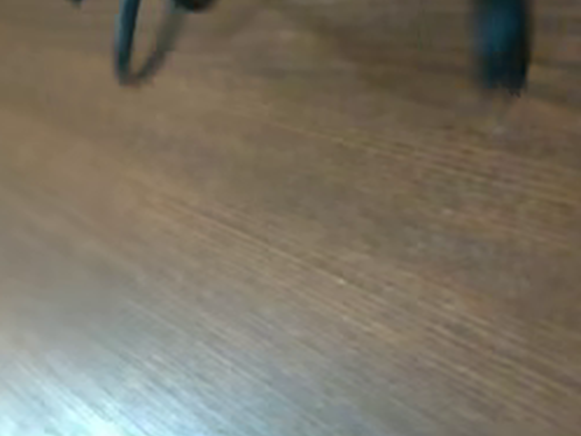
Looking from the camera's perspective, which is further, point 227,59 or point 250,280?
point 227,59

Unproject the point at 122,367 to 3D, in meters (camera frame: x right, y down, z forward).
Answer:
(-0.072, 0.065, 0.320)

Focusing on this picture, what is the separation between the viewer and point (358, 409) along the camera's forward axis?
24.7 centimetres

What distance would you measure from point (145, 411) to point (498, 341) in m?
0.143

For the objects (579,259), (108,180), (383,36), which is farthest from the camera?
(108,180)

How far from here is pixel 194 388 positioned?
290mm

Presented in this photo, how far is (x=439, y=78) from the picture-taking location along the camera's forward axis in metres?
0.270

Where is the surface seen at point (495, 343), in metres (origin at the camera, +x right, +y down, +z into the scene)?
(0.055, 0.035, 0.228)

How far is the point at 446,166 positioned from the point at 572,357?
0.234 feet

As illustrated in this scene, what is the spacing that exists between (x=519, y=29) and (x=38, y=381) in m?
0.254

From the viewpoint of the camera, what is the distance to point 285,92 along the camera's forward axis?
0.314 metres

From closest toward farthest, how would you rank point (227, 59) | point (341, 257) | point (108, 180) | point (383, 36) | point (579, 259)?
point (579, 259)
point (341, 257)
point (383, 36)
point (227, 59)
point (108, 180)

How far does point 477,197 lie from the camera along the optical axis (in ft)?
0.811

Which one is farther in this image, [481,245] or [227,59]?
[227,59]

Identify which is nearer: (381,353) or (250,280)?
(381,353)

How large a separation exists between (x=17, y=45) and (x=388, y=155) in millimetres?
320

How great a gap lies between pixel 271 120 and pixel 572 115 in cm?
11.4

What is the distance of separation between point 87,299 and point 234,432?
0.116 meters

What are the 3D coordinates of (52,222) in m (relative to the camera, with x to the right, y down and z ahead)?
(-0.127, 0.002, 0.392)

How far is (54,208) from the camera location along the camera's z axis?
1.295 ft

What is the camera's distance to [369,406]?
24.4cm

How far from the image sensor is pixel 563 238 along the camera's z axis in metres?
0.228

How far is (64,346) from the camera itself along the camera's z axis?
0.349 metres
